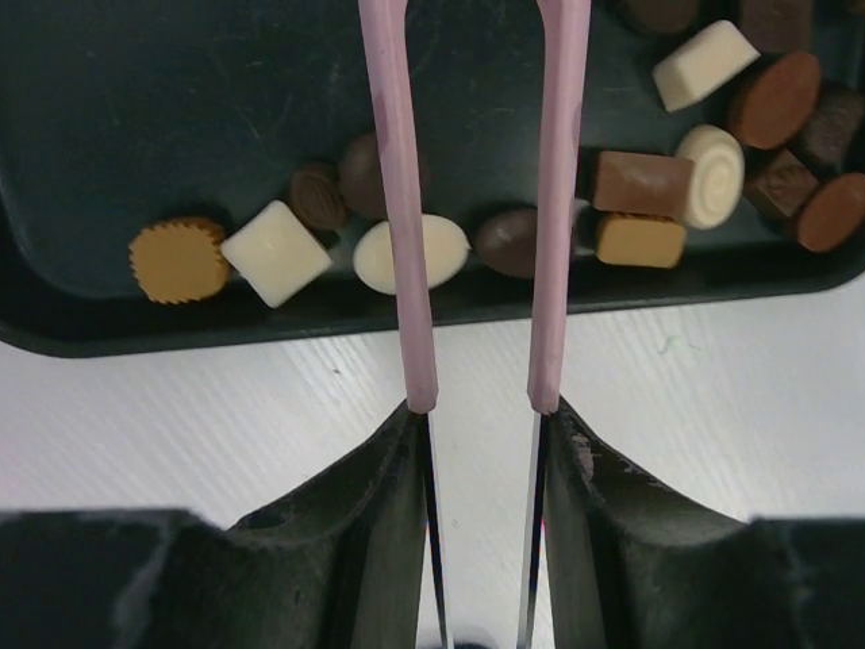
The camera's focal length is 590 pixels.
### Which half of the picture would contain the white square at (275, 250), right or left, after a flip that keeps the top and bottom edges where they are?
right

### Which image direction, left or right, takes a centred tool toward the white square?
left

